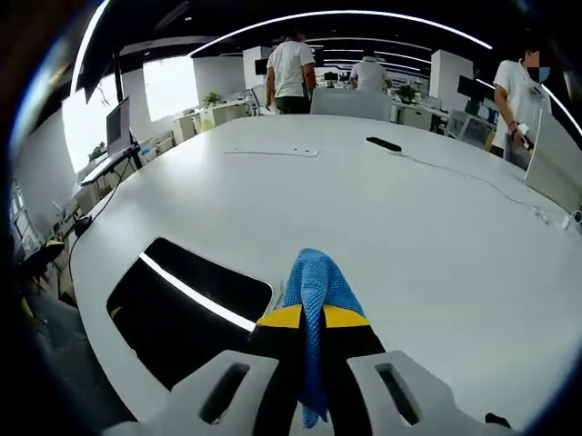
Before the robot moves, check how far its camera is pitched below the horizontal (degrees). 39
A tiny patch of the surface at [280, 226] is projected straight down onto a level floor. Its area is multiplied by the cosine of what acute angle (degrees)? 0
